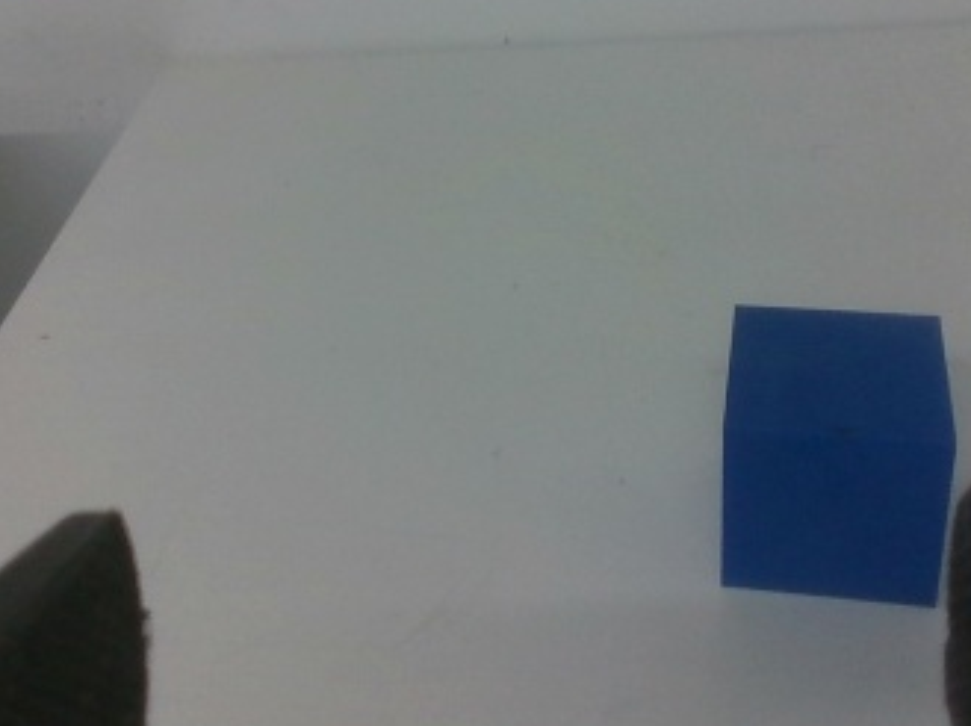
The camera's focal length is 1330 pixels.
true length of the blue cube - 2.8 in
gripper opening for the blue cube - 2.0 in
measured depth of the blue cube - 11.9 in
